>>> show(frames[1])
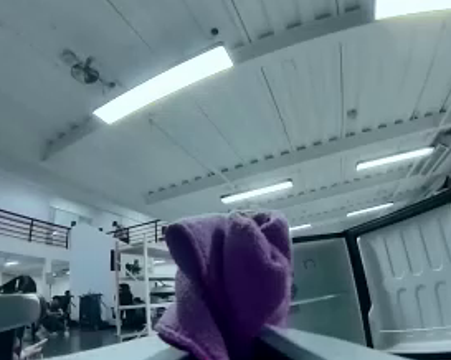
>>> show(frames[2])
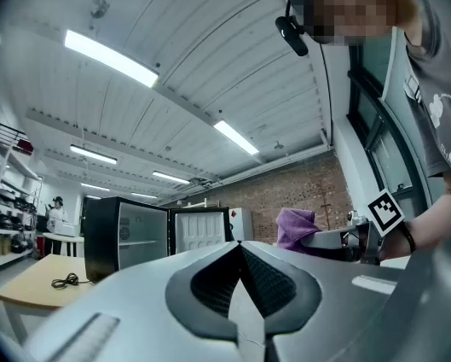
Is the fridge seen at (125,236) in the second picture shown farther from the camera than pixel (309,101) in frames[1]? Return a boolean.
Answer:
False
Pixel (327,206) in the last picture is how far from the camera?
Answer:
Roughly 240 cm.
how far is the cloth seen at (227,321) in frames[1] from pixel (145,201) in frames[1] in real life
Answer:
Roughly 433 cm.
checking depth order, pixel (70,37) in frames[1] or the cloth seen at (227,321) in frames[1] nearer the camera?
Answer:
The cloth seen at (227,321) in frames[1].
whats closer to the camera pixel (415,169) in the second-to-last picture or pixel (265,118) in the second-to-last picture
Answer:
Pixel (265,118) in the second-to-last picture.
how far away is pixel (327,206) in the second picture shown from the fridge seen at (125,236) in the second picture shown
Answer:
Roughly 341 cm.
